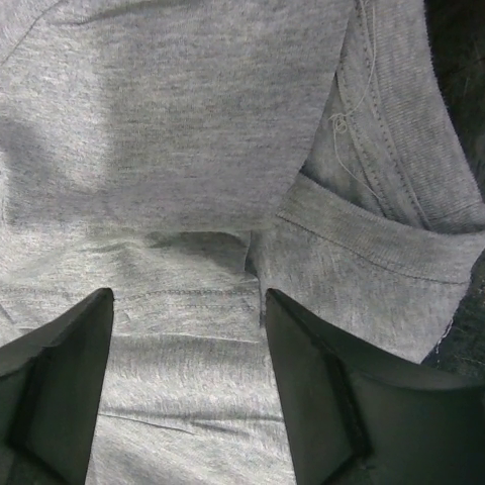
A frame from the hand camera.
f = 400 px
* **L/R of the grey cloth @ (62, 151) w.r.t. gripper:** Left
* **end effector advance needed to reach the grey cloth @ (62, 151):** 4.2 cm
